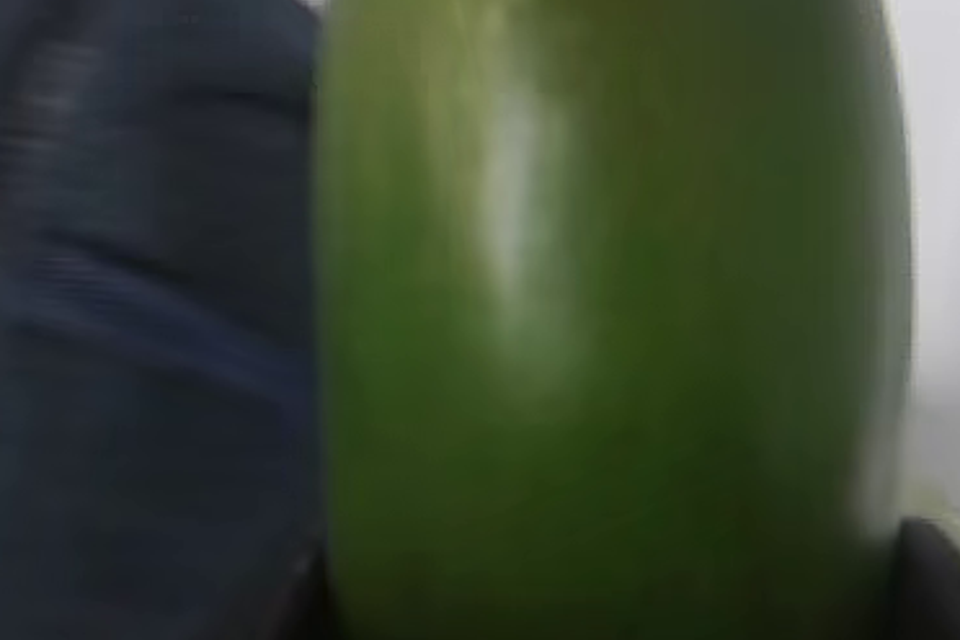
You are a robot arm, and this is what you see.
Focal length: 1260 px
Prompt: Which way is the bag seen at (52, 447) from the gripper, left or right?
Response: Left.

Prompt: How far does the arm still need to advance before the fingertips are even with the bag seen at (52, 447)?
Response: 154 millimetres.

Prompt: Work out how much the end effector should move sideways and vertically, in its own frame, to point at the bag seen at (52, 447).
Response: Left 121 millimetres and down 68 millimetres.

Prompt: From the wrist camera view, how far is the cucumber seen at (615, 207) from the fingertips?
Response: 54 millimetres.

